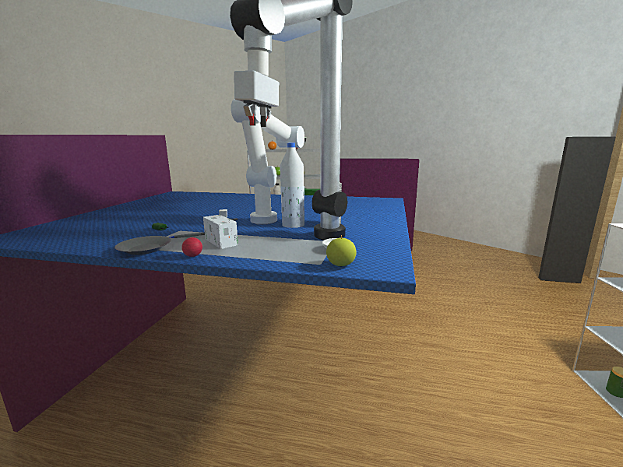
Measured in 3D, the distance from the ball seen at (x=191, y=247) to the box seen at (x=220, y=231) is 110 mm.
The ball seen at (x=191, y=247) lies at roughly 936 mm from the camera.
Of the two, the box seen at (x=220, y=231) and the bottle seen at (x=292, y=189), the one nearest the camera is the box.
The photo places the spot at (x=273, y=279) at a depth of 862 mm.
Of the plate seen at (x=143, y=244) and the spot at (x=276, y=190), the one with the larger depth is the spot at (x=276, y=190).
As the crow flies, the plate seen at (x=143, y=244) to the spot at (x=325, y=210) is 600 mm.
